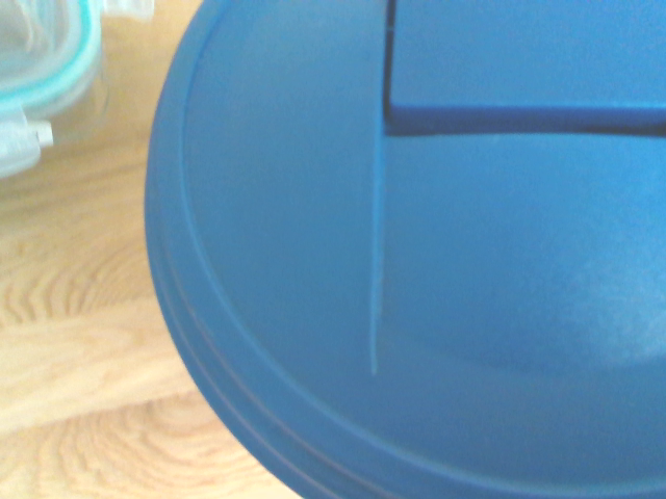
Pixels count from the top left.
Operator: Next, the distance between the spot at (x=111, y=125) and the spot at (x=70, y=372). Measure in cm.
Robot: ~13.9 cm
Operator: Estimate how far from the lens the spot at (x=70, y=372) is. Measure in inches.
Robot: ~12.4 in
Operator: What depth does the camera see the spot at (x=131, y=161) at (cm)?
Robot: ~35.1 cm
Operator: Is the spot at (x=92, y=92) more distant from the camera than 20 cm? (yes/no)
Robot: yes
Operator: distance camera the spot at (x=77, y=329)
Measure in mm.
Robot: ~321 mm
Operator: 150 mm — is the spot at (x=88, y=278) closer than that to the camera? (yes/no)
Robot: no
